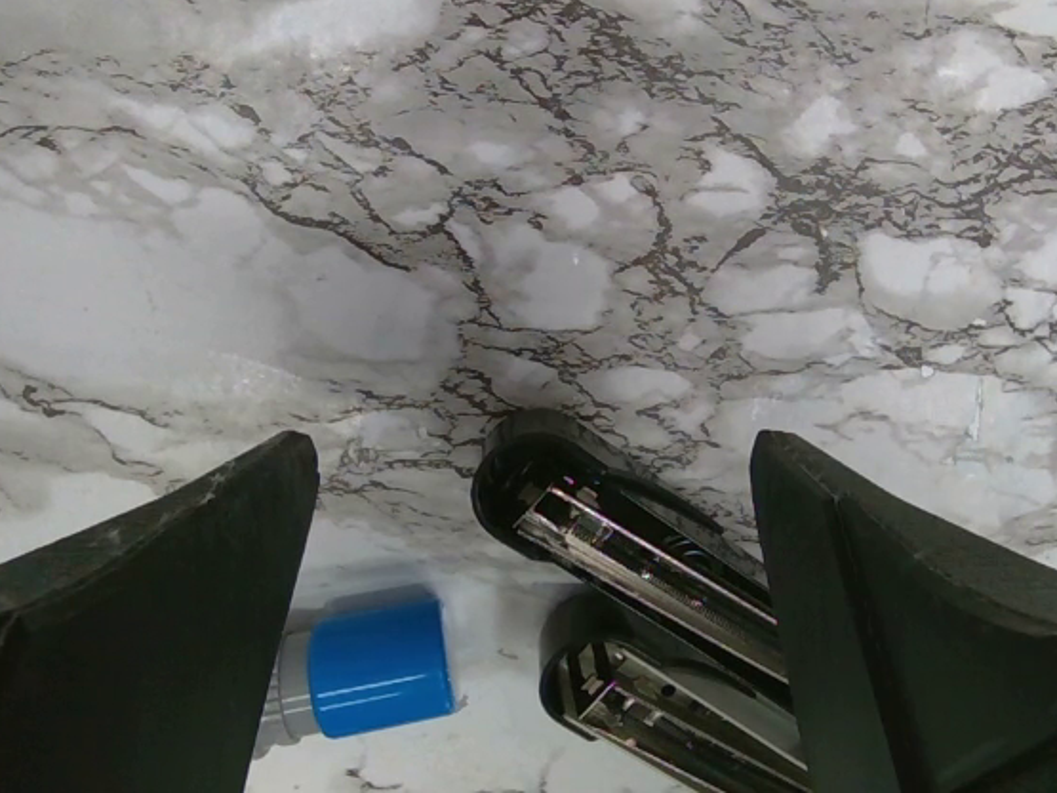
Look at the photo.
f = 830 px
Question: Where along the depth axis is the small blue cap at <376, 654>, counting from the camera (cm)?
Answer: 18.9 centimetres or so.

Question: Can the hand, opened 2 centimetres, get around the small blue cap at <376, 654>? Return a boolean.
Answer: false

